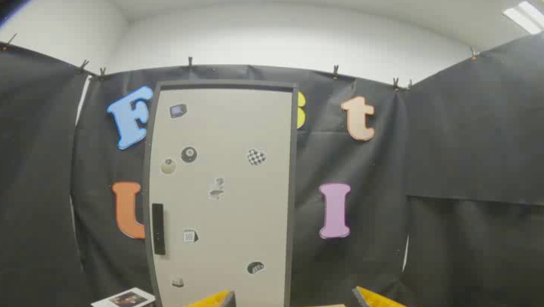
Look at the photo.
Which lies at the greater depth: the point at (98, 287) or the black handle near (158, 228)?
the point at (98, 287)

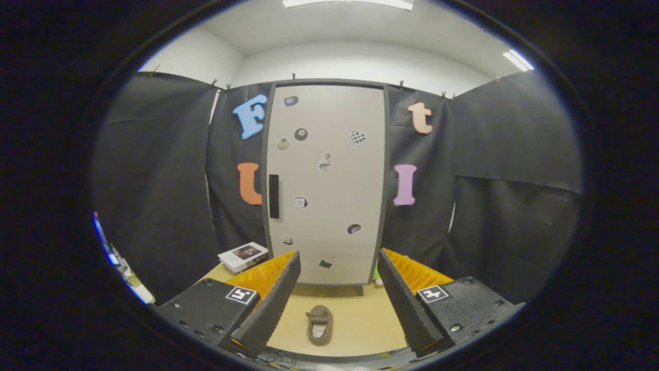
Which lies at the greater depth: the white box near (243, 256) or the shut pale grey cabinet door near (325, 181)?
the white box

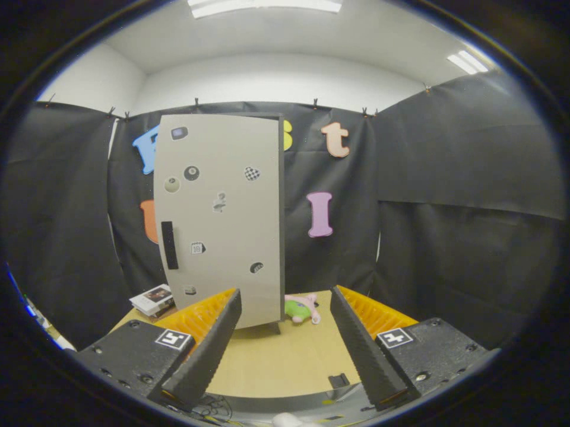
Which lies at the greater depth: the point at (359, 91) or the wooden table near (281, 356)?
the point at (359, 91)

